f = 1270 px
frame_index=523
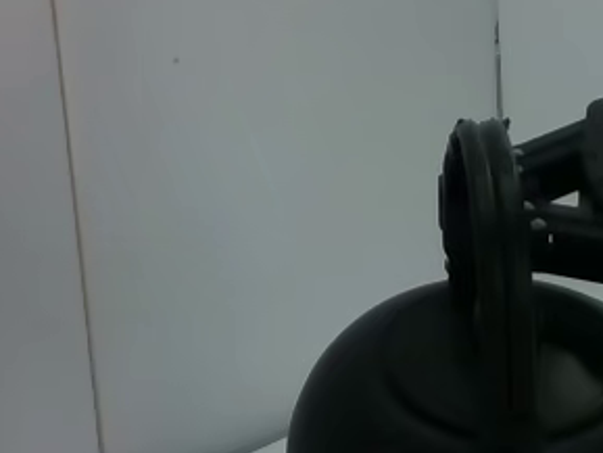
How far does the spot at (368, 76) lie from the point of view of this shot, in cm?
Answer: 78.1 cm
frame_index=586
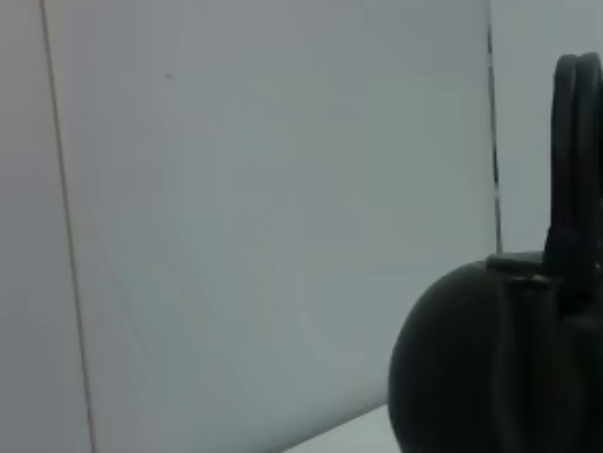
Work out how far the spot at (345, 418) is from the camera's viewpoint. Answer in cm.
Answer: 76.7 cm
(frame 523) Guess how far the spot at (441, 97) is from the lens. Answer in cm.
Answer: 84.6 cm
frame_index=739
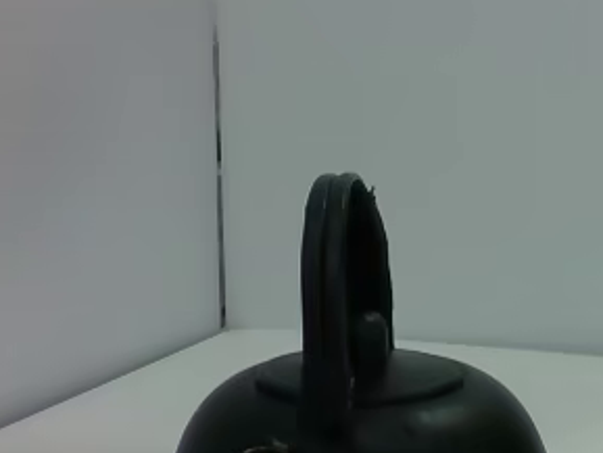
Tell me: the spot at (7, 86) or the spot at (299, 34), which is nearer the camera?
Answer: The spot at (7, 86)
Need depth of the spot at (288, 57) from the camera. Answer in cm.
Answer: 87.2 cm
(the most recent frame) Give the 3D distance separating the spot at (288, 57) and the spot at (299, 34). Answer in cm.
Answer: 1.7 cm
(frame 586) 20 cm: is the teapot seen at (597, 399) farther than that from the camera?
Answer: Yes
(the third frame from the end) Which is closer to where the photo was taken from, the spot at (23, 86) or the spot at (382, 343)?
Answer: The spot at (382, 343)
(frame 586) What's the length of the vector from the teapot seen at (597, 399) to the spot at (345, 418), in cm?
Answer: 45.0 cm
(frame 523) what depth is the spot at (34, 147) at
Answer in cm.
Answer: 57.9 cm
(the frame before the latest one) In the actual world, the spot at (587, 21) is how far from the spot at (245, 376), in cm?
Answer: 35.4 cm
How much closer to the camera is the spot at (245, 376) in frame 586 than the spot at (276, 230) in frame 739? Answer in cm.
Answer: 20.5 cm
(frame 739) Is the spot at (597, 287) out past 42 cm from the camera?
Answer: Yes
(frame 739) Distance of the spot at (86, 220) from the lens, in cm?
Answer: 76.6 cm
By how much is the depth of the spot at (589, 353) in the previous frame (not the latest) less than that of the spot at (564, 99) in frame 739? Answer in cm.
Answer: 47.4 cm
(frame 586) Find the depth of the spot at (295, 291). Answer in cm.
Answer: 72.7 cm
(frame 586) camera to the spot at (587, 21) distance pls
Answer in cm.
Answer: 85.8 cm
